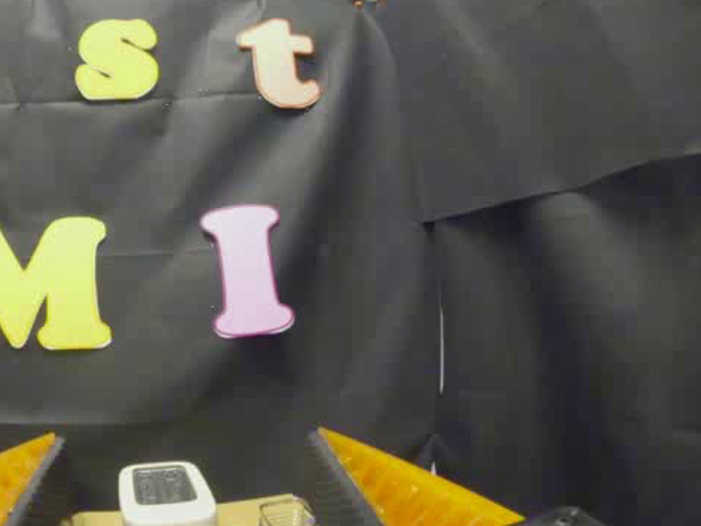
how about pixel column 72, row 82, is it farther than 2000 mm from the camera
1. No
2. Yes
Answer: 1
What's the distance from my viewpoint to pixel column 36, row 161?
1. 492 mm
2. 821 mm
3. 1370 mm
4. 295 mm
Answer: 2
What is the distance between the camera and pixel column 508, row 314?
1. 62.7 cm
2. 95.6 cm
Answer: 2
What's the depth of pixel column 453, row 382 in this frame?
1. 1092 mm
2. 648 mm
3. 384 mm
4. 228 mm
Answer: 1
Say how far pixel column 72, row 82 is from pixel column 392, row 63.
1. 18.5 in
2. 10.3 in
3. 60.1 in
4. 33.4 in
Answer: 4
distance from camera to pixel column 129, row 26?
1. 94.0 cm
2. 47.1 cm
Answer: 1
